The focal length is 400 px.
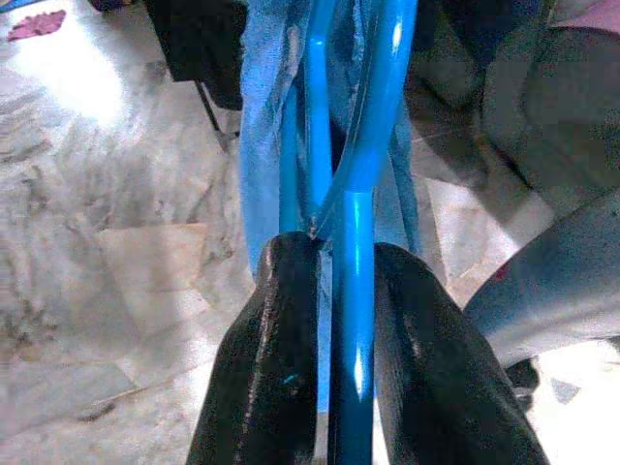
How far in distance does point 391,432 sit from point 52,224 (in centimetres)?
130.9

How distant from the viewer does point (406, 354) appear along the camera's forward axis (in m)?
0.06

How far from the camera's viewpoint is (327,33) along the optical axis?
14.4cm

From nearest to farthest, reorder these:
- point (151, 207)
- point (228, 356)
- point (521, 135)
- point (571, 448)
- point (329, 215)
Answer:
point (228, 356) < point (329, 215) < point (571, 448) < point (521, 135) < point (151, 207)

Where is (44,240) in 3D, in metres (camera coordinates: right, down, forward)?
(-0.751, 0.030, 1.091)

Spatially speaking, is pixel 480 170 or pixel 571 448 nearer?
pixel 571 448

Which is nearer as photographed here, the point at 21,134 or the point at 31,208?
the point at 31,208

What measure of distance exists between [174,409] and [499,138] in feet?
3.14

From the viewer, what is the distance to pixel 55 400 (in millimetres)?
838

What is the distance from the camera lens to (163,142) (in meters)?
1.27

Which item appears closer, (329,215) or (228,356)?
(228,356)

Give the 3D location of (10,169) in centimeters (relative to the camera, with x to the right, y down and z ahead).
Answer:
(-100.5, -20.1, 129.8)

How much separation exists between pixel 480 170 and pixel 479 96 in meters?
0.20

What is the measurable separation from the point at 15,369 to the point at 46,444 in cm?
20.2

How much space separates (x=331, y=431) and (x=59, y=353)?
103.8cm

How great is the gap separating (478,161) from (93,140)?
1.22 metres

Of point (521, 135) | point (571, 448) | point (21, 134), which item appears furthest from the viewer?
point (21, 134)

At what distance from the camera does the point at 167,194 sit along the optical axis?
3.722 ft

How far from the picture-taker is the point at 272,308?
6.7cm

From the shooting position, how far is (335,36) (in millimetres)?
144

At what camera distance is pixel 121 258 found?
1.02m

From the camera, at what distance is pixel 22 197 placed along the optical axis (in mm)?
1210

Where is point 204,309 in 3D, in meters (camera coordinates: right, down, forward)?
(-0.253, 0.183, 0.911)
